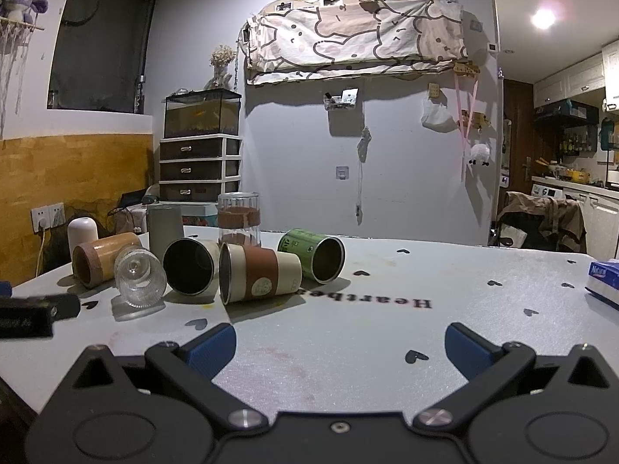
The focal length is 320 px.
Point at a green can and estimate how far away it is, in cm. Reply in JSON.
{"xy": [314, 254], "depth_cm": 46.6}
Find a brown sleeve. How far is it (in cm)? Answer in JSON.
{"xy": [259, 272], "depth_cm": 39.9}
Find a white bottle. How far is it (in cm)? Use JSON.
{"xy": [82, 233], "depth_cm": 42.3}
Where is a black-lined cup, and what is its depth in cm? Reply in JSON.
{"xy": [192, 265], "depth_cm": 43.3}
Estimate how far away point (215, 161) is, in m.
1.201
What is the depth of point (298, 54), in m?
1.206
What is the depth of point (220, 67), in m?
1.210
